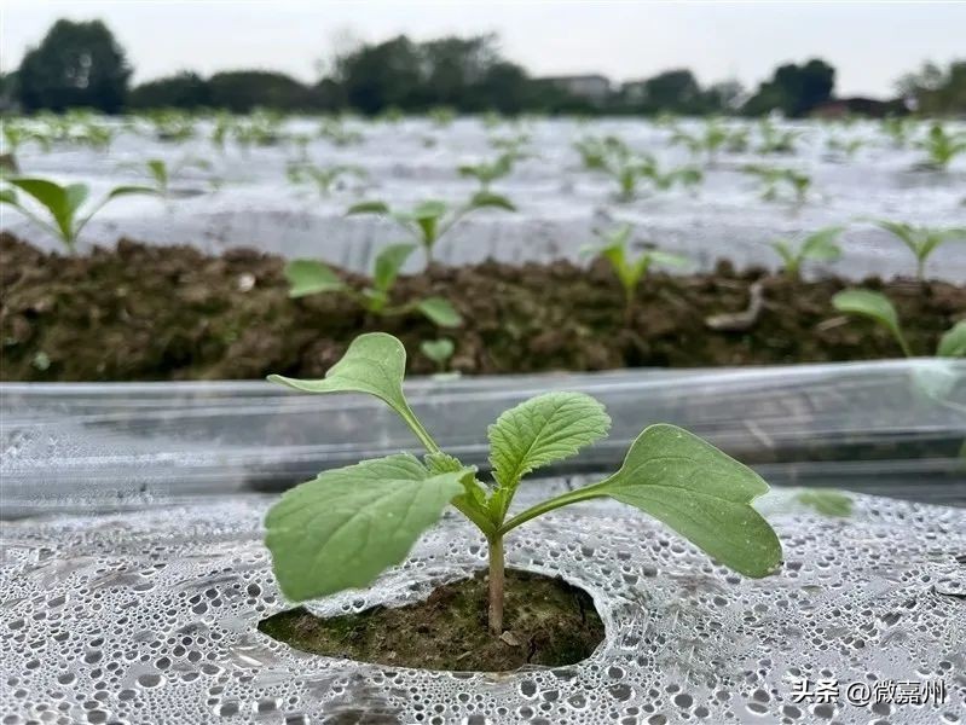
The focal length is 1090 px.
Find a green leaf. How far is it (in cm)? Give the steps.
Pixel: (354, 522)
Opposite edges: (272, 566), (466, 471)
Apparent span = √((466 - 272)² + (566 - 471)²) = 216 px
Physical span ≈ 4.1 cm
Depth = focal length × physical span / apparent span = 1090 × 4.1 / 216 = 20.7 cm
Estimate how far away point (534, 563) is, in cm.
29.0
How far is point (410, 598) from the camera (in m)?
0.273
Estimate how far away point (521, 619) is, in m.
0.264
